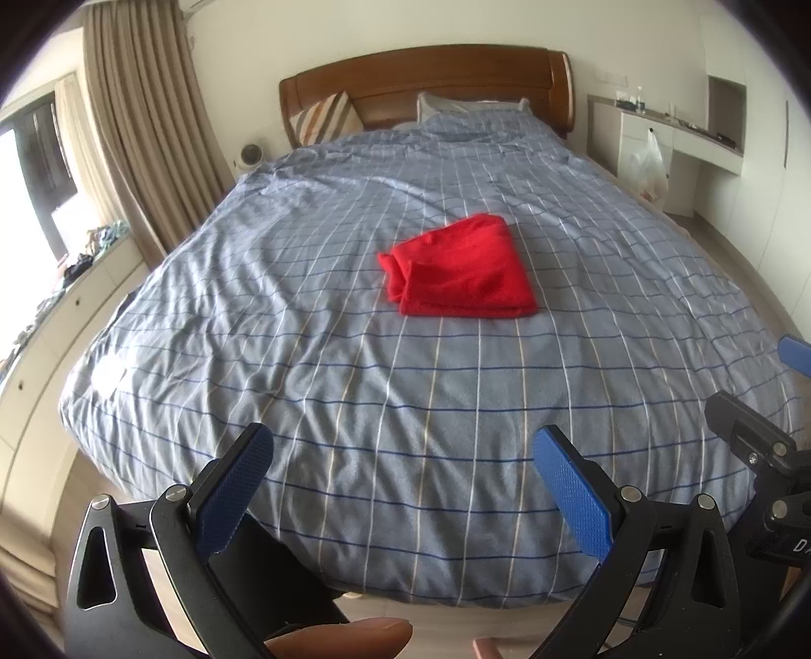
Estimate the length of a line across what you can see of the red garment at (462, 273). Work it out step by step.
Actual size ≈ 19.9 cm
Edges: (386, 292), (521, 260)
Apparent size = √((521 - 386)² + (292 - 260)²) = 139 px
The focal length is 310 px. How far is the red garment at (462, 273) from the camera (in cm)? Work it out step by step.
Distance = focal length × actual size / apparent size = 310 × 19.9 / 139 = 44.4 cm
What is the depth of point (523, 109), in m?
1.277
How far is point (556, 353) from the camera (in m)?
0.329
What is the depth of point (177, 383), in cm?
38.5
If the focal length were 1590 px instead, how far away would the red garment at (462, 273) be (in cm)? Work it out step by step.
Distance = focal length × actual size / apparent size = 1590 × 19.9 / 139 = 227.6 cm
